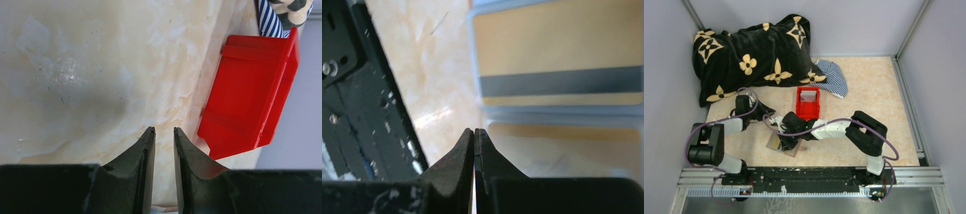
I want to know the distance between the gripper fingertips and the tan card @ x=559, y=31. Around 2.8 inches to the tan card @ x=559, y=31.
